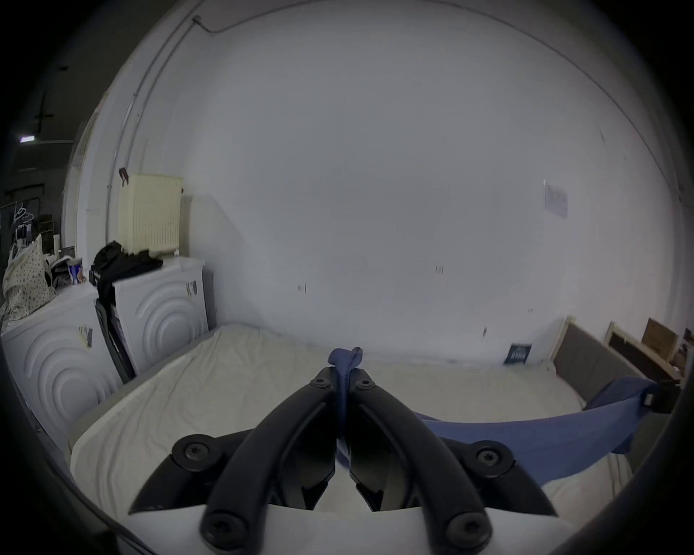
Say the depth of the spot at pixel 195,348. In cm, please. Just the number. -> 71.9
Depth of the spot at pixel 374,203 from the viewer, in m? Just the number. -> 0.877
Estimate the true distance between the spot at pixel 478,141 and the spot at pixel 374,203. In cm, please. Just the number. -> 63.0
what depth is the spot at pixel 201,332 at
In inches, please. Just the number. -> 39.9
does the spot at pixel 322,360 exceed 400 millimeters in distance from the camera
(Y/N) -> Y.
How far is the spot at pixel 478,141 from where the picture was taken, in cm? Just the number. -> 71.5
